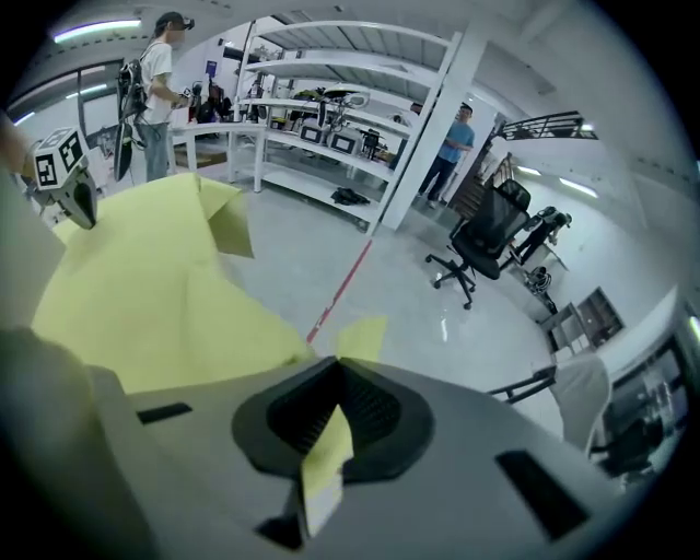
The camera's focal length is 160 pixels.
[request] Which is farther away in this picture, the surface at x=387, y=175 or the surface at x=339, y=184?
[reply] Farther: the surface at x=339, y=184
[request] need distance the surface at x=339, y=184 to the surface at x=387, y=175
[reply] Approximately 0.88 m.
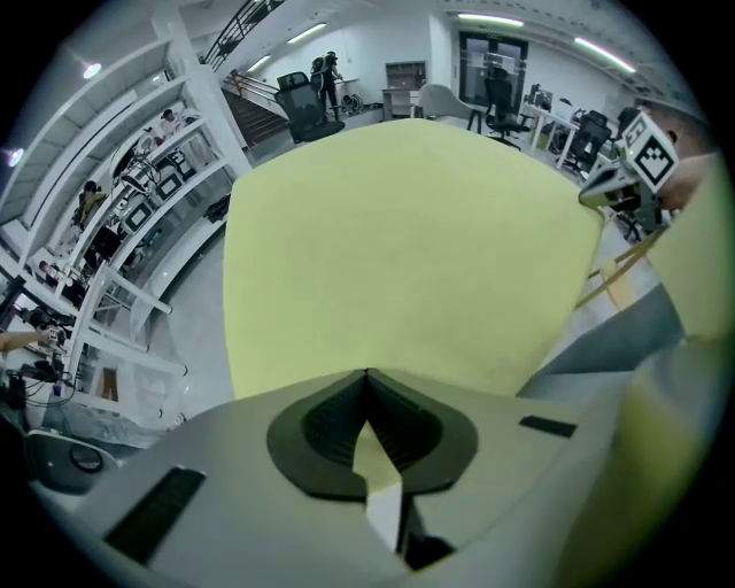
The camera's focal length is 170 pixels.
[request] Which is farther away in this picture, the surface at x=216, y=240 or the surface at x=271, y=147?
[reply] Farther: the surface at x=271, y=147
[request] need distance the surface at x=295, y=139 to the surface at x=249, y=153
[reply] Approximately 1.51 m.
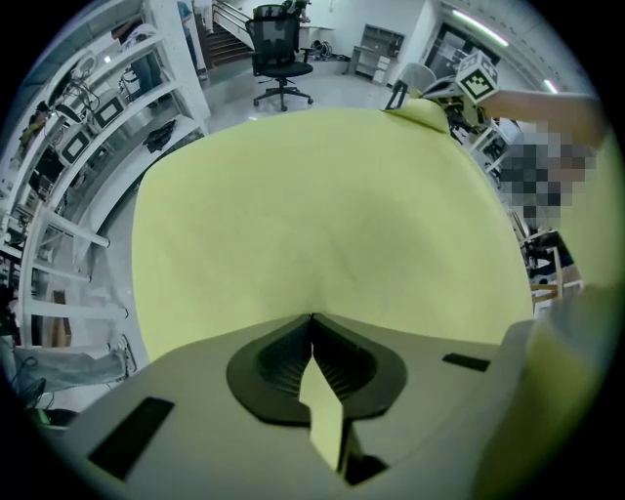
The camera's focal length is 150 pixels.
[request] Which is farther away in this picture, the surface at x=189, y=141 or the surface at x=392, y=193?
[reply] Farther: the surface at x=189, y=141
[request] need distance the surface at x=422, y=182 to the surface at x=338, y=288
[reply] Approximately 0.18 m.
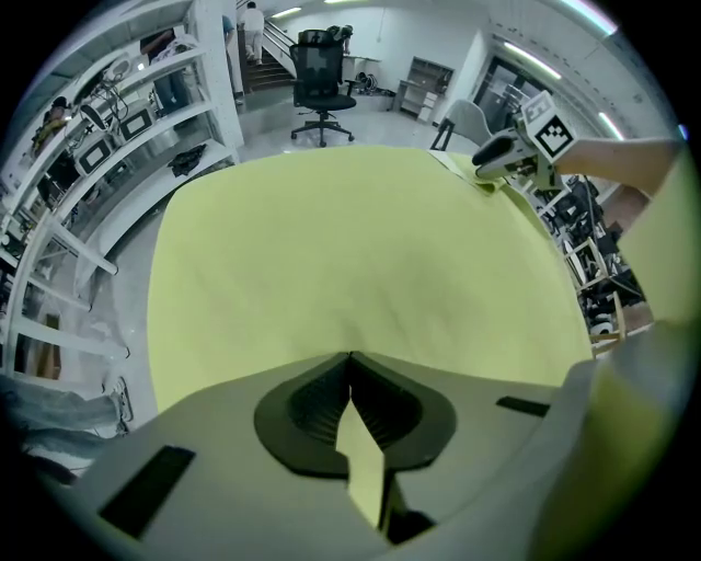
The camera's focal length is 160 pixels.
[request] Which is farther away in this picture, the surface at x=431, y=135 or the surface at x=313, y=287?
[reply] Farther: the surface at x=431, y=135
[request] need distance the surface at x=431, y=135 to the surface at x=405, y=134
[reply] Approximately 0.68 m.
